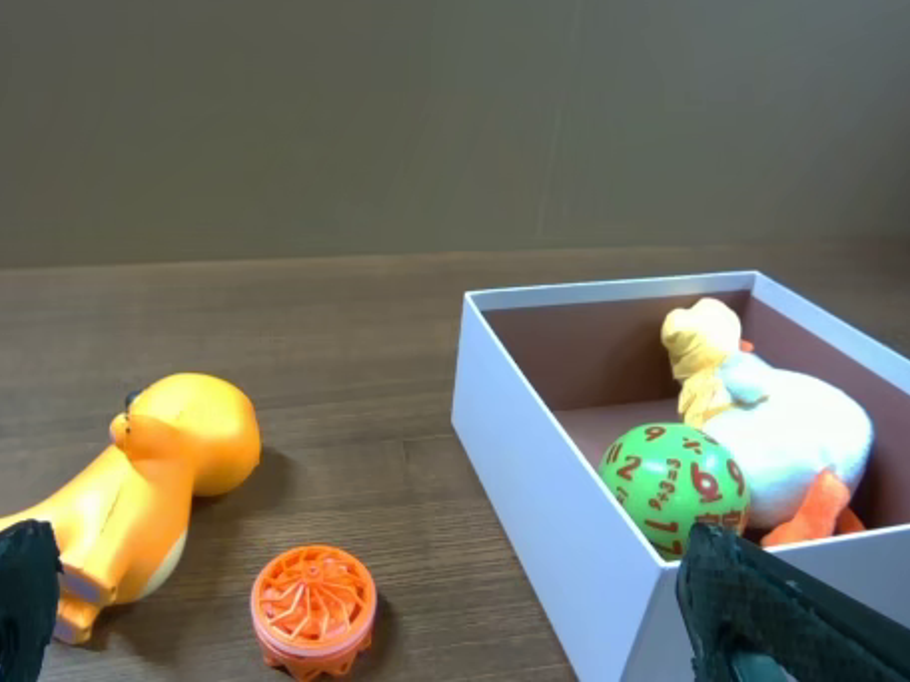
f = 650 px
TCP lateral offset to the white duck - 20 centimetres right
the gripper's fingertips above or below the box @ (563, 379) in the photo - below
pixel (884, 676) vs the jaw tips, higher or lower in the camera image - lower
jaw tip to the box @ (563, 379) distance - 33 centimetres
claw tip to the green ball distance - 23 centimetres
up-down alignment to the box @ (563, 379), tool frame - 14 centimetres down
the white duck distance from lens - 31 centimetres
